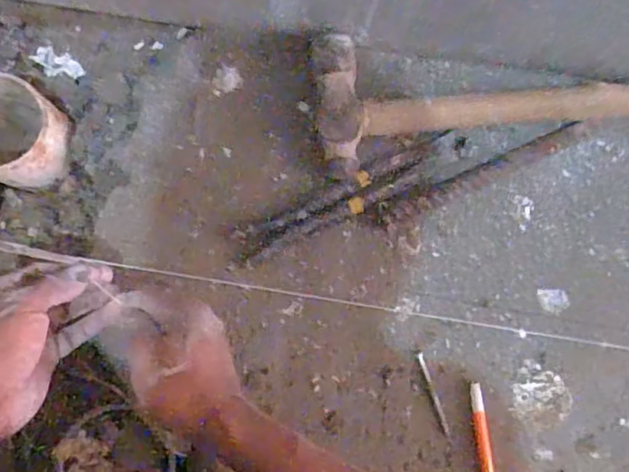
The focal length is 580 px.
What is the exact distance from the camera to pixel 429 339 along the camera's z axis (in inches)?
19.28

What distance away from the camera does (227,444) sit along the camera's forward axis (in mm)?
500

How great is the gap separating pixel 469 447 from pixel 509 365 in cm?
7.6

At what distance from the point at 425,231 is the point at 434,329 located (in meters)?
0.08

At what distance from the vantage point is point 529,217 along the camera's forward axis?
502 millimetres

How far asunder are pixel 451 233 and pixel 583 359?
0.15 metres

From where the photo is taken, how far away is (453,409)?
19.01 inches

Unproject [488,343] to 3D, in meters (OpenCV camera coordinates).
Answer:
(0.147, 0.091, 0.488)

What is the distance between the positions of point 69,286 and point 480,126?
0.35 m

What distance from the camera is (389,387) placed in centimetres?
49.0

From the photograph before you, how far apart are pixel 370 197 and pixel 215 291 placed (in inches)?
6.16

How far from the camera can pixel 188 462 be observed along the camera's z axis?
500 mm

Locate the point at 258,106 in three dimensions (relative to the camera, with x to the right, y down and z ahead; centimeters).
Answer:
(-4.9, -11.5, 51.9)

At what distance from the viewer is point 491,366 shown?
1.590 ft

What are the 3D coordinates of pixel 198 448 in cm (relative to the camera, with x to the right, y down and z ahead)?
(-9.9, 18.2, 50.2)

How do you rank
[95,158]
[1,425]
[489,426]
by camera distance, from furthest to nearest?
[95,158] → [489,426] → [1,425]

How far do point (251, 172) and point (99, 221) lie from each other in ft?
0.45

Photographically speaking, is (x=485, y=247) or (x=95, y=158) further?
(x=95, y=158)

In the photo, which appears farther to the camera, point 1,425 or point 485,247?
point 485,247

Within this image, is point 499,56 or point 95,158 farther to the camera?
point 95,158

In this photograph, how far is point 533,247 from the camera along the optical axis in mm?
498

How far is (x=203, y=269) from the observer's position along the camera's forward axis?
51.0 centimetres

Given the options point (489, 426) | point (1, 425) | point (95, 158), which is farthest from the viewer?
point (95, 158)
